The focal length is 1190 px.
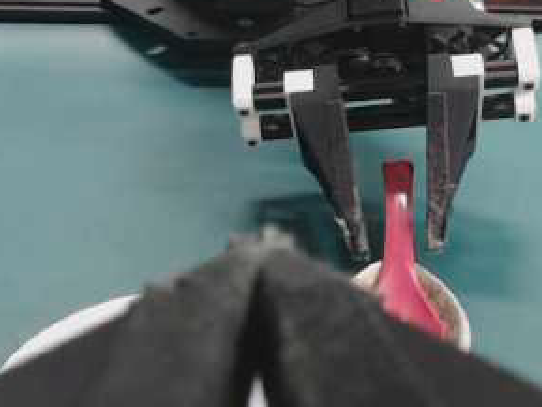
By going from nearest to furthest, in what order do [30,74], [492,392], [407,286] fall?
[492,392] < [407,286] < [30,74]

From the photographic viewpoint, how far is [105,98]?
0.704 metres

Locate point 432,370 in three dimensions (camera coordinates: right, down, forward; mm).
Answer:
(11, 11, 81)

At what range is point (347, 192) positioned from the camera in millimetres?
538

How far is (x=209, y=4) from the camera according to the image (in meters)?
0.748

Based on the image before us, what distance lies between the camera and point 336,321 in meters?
0.092

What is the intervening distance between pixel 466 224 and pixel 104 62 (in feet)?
0.839

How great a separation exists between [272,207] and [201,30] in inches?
6.26

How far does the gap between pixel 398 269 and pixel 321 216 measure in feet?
0.381

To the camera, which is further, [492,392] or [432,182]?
[432,182]

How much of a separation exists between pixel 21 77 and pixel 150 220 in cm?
16.7

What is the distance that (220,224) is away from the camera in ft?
1.991

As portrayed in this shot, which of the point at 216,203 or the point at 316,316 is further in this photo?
the point at 216,203

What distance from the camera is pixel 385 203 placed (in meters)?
0.597

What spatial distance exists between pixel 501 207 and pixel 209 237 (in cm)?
15.7

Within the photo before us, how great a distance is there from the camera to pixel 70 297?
21.75 inches

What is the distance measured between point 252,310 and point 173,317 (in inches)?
0.63

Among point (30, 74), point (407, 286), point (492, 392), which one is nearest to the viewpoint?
point (492, 392)

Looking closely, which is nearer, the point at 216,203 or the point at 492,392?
the point at 492,392

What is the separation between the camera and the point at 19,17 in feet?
2.548

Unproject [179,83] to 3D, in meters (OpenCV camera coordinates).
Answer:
(-0.056, -0.073, 0.723)

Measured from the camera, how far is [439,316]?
0.509 meters

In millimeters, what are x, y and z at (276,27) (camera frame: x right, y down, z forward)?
(3, -108, 737)
